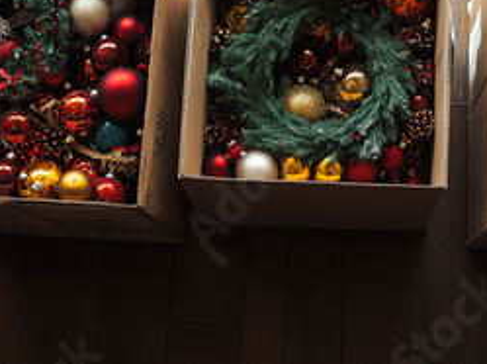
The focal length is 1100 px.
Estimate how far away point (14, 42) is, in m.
1.712
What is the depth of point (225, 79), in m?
1.687
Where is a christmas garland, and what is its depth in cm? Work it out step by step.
Location: (274, 47)
Endpoints: (221, 49), (407, 106)
Size in the image = √((407 − 221)² + (106 − 49)²) = 195 px
Actual size ≈ 29.8 cm
Depth = focal length × actual size / size in the image = 1100 × 29.8 / 195 = 168.1 cm
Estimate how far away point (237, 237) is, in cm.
188.0
